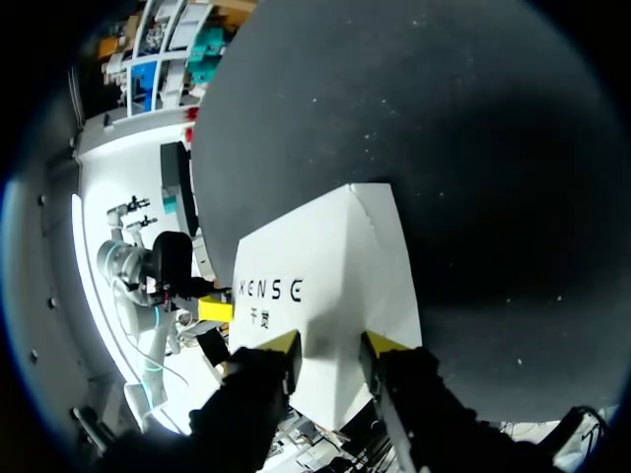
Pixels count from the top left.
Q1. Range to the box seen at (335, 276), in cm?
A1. 11.9 centimetres

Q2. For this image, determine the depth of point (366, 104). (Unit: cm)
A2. 12.5 centimetres

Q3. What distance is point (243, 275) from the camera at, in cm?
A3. 22.8 centimetres

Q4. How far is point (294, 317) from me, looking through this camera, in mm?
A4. 138 millimetres

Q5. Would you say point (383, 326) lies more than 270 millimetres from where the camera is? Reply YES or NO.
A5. NO

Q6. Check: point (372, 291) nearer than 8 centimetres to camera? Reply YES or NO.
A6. NO

